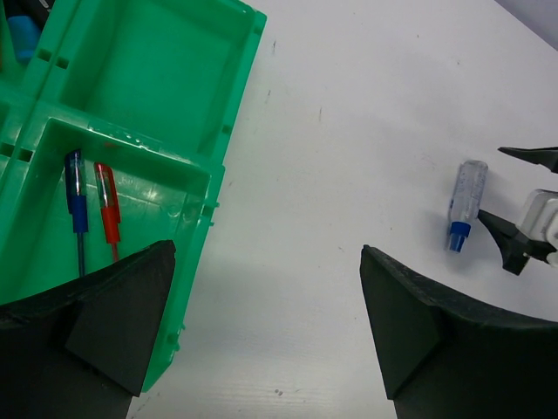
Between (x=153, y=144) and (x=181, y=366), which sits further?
(x=181, y=366)

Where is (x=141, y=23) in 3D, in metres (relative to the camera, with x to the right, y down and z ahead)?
(-0.124, -0.171, 0.306)

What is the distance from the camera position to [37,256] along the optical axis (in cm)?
25.6

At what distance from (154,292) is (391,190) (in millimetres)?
351

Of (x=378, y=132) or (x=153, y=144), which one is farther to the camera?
(x=378, y=132)

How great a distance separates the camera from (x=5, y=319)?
0.065 m

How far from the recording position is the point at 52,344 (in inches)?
2.82

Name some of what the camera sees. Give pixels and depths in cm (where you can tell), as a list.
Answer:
- thin blue pen (77, 201): 26.3 cm
- blue cap (22, 36): 25.5 cm
- clear bottle (464, 203)
- thin red pen (109, 210): 27.1 cm

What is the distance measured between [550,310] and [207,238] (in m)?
0.565

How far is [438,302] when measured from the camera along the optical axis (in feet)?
0.270

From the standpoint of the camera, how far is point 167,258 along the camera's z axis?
0.143m

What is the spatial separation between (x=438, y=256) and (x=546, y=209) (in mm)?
170

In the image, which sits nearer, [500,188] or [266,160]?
[266,160]

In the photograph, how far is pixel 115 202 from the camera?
0.277m

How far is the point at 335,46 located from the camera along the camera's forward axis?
40.2cm

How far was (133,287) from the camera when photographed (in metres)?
0.109

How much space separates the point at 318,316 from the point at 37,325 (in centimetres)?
32.4

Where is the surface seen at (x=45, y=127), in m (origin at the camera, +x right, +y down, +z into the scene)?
(-0.138, -0.050, 0.200)
